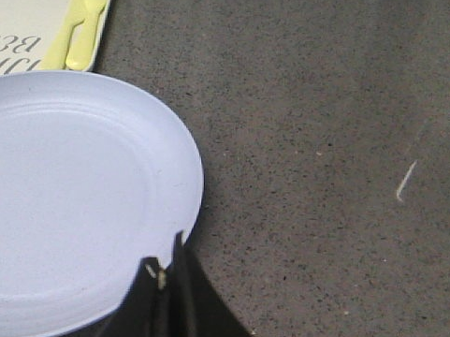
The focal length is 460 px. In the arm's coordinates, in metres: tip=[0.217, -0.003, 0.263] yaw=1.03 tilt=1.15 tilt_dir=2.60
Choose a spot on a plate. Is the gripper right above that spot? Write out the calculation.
Plate: pixel (21, 194)
Going straight down, the gripper lands: below the picture
Gap right in the picture ≈ -0.106 m
Gap up in the picture ≈ 0.158 m
Picture right, in the arm's axes = (cos(yaw), sin(yaw)) = (cos(1.03), sin(1.03)) = (0.515, 0.857)
Picture up, in the arm's axes = (-sin(yaw), cos(yaw)) = (-0.857, 0.515)
Move = gap right * picture right + gap up * picture up = -0.106 * (0.515, 0.857) + 0.158 * (-0.857, 0.515) = (-0.190, -0.009) m
New position = tip + move = (0.217, -0.003) + (-0.190, -0.009) = (0.027, -0.012) m
Distance to move = sqrt((-0.190)^2 + (-0.009)^2) = 0.190 m
Lined up (within 0.02 m)? 0.190 >= 0.02, so no
